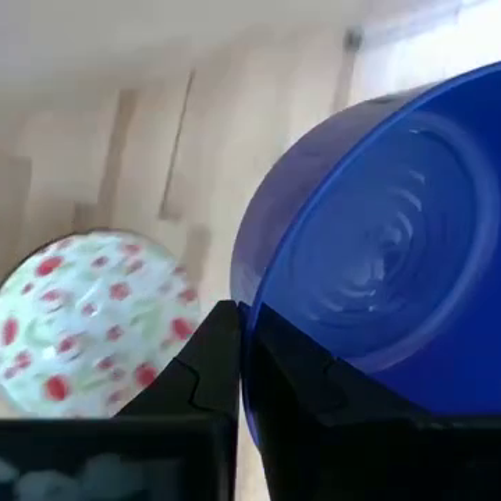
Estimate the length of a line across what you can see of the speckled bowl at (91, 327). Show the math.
Actual size ≈ 12.2 cm
Edge pixels: (8, 400), (162, 246)
Size in the image = √((162 − 8)² + (400 − 246)²) = 218 px
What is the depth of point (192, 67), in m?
0.31
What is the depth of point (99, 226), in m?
0.30
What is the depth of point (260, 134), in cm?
33.9
